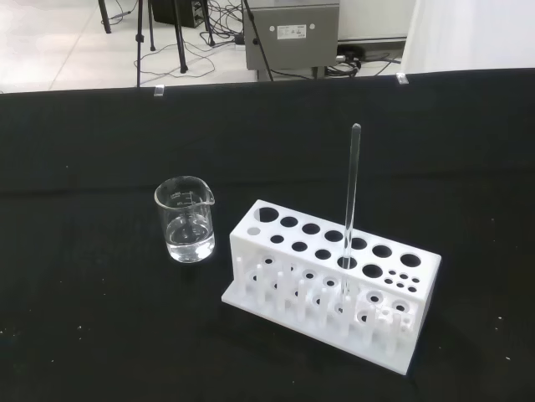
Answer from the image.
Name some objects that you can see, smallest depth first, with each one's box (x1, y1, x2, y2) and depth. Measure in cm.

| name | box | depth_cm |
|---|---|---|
| white test tube rack | [222, 200, 441, 374] | 59.2 |
| glass beaker | [155, 176, 215, 263] | 69.1 |
| black tripod | [136, 0, 215, 88] | 207.2 |
| gray metal box | [243, 0, 339, 70] | 244.7 |

